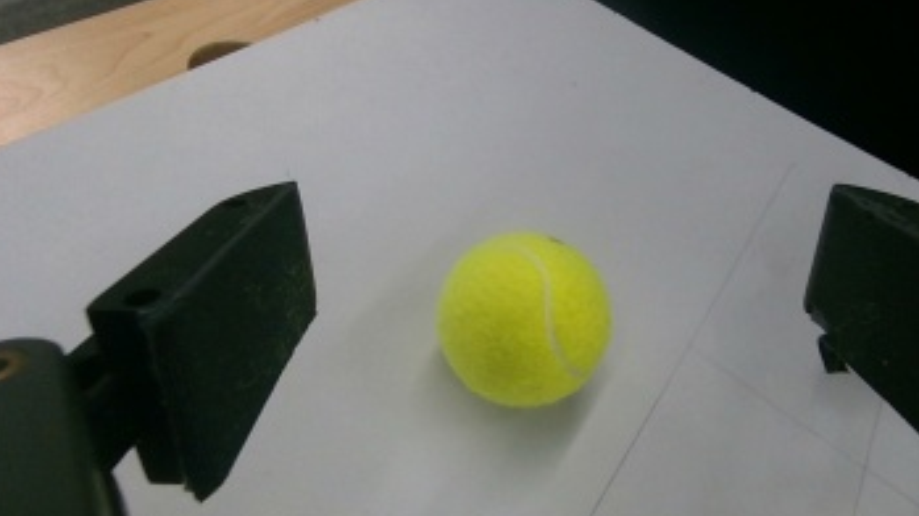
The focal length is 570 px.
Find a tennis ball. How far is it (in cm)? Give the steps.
Position in the image: (522, 301)
Edge pixels: (524, 232), (524, 406)
Size in the image = 406 - 232 = 174 px
True size ≈ 6.2 cm
Depth = focal length * true size / size in the image = 570 * 6.2 / 174 = 20.3 cm
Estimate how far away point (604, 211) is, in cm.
31.9
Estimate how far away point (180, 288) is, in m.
0.07
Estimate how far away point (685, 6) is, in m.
0.97
